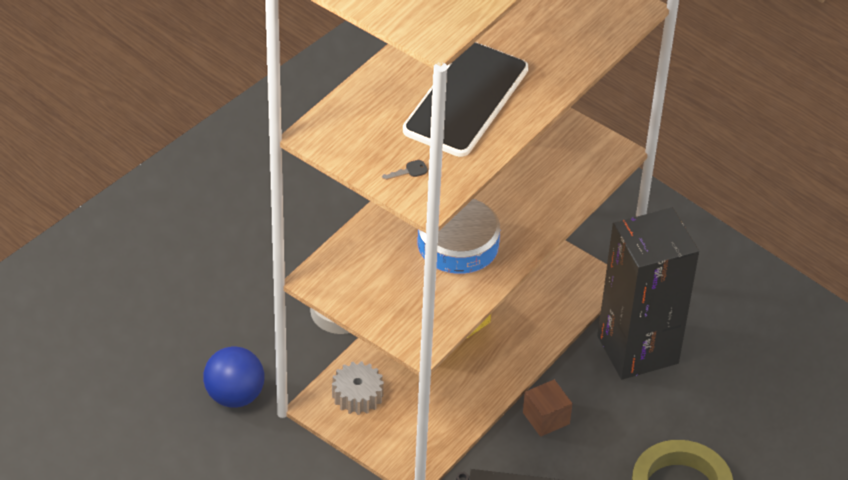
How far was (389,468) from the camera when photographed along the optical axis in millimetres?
2445

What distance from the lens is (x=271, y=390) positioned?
2.520m

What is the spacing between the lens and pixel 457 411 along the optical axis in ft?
8.202

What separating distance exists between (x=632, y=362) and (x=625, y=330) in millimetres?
54

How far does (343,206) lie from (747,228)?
1.411 meters

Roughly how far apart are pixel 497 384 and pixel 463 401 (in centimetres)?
4.5

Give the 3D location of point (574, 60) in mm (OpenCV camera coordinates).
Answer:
(150, -179, 2265)

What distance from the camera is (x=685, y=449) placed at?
8.048 feet

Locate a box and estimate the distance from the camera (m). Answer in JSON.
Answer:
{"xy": [647, 292], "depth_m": 2.440}

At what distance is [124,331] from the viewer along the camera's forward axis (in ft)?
8.431

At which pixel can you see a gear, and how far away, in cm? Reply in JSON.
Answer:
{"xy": [357, 388], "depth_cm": 248.7}

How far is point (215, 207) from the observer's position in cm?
270.1

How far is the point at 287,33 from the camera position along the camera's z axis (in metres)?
4.250

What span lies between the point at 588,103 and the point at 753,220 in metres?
0.394

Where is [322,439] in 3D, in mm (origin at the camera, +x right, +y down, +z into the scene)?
(-111, 217, 2476)

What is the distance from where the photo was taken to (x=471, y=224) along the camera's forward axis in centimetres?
235.2

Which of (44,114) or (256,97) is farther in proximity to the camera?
(44,114)

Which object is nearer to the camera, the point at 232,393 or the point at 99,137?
the point at 232,393

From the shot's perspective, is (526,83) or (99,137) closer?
(526,83)
